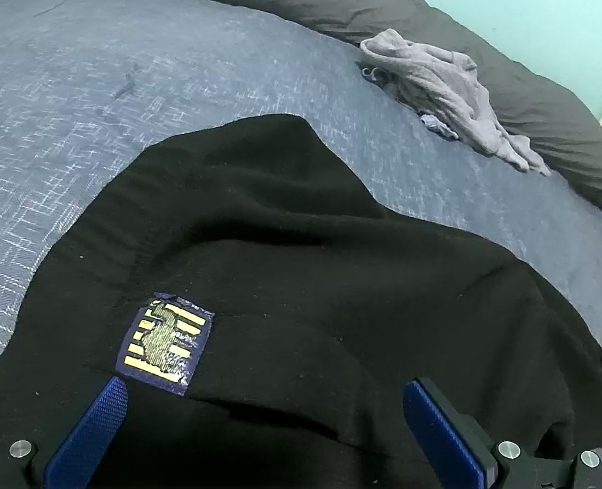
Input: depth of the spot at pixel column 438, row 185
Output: 13.5 in
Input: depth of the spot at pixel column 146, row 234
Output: 5.7 in
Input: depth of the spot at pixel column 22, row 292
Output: 4.7 in
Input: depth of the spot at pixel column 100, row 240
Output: 5.5 in
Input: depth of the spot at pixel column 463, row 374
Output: 6.8 in
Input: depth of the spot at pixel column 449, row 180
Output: 14.6 in
